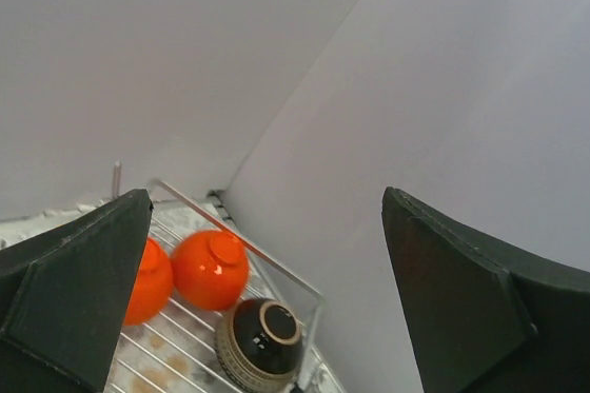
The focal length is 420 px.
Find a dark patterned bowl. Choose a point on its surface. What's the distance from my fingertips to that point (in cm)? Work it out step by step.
Where the fingertips would meet: pixel (265, 198), depth ≈ 14.9 cm
Dark patterned bowl: pixel (258, 335), depth ≈ 45.4 cm
Forward = object depth − fingertip depth = 45.4 − 14.9 = 30.5 cm
Right of the fingertips ≈ -1.0 cm
Down from the fingertips ≈ 19.1 cm
Total distance = √(forward² + right² + down²) = √(30.5² + (-1.0)² + 19.1²) = 36.0 cm
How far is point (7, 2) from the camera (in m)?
0.351
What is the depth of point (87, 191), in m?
0.584
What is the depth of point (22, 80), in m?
0.409
